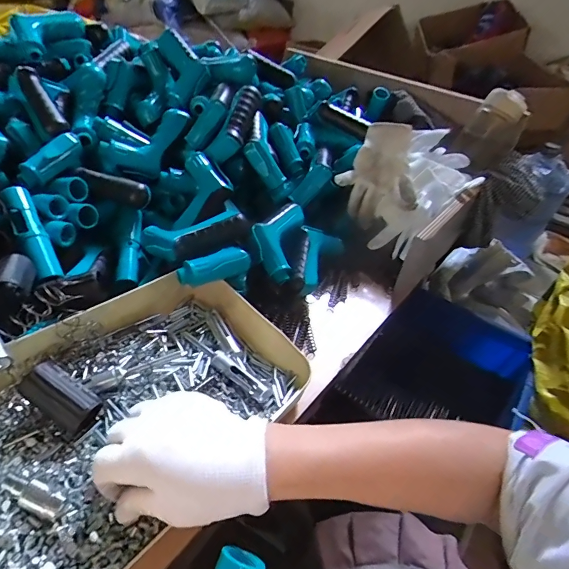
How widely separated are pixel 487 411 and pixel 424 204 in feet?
1.573

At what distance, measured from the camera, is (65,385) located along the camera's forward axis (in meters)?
0.323

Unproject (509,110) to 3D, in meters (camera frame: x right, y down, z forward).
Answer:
(0.350, -0.271, 0.592)

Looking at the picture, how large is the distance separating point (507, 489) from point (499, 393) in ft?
1.826

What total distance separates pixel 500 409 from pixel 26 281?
0.840 meters

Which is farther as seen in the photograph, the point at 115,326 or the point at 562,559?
the point at 115,326

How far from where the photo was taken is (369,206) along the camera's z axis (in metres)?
0.609

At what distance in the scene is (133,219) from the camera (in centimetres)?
52.4

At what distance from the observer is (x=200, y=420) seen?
29.0 centimetres

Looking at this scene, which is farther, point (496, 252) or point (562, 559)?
point (496, 252)

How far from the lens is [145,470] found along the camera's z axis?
0.824 feet

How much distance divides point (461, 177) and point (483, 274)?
19.59 inches

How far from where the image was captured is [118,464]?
25.6 cm

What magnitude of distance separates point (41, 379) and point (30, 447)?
0.058 m

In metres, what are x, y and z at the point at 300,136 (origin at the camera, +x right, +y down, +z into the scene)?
(0.028, -0.255, 0.653)

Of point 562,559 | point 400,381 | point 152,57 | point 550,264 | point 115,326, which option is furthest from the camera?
point 550,264

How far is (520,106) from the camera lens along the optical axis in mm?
591

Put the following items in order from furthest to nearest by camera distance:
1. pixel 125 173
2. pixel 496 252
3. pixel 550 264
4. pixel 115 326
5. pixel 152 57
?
pixel 550 264
pixel 496 252
pixel 152 57
pixel 125 173
pixel 115 326

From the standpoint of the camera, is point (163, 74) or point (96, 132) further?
point (163, 74)

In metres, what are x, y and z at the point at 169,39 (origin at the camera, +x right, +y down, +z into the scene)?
(-0.185, -0.393, 0.610)

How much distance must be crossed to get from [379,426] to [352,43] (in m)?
2.676

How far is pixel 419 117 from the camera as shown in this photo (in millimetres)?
701

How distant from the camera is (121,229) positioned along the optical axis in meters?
0.515
